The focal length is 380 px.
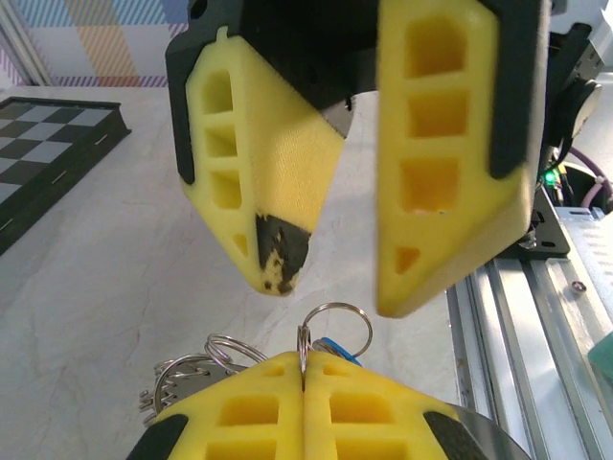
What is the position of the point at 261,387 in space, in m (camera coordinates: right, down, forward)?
(-0.008, 0.030, 0.073)

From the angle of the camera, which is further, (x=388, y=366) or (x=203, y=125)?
(x=388, y=366)

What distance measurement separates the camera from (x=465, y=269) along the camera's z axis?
2.92 inches

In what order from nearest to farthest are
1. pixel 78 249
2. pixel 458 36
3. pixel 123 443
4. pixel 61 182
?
1. pixel 458 36
2. pixel 123 443
3. pixel 78 249
4. pixel 61 182

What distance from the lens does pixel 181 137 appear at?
9.8cm

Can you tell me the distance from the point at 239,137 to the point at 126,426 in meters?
0.236

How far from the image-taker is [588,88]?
0.271 m

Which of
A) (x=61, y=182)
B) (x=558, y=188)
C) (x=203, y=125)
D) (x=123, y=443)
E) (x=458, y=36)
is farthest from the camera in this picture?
(x=61, y=182)

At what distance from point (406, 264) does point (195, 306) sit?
0.262m

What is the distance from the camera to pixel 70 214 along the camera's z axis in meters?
0.401

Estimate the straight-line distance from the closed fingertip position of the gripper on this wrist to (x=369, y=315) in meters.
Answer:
0.206

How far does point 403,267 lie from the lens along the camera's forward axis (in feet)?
0.241

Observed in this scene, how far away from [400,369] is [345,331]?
0.047 meters

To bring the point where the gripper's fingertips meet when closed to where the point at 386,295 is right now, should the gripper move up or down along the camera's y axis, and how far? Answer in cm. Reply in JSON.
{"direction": "up", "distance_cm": 2.2}

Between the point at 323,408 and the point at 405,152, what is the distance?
47 millimetres

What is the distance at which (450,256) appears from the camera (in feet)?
0.220

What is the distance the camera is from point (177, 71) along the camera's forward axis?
9.5cm

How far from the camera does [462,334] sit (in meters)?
0.279

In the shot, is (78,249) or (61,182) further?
(61,182)

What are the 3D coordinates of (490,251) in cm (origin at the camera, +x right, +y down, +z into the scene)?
(3.7, 0.4, 7.3)

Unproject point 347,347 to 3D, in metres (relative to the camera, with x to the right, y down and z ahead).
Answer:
(0.033, 0.084, 0.272)

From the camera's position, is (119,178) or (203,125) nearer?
(203,125)

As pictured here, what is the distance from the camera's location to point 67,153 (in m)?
0.420

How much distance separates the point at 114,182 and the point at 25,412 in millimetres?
260

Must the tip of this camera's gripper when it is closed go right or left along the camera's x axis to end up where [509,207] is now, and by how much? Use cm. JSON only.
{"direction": "right", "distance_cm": 3.3}

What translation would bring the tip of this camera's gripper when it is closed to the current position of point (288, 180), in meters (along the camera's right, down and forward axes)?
(-0.004, -0.048, 0.006)

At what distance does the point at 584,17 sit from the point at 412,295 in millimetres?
301
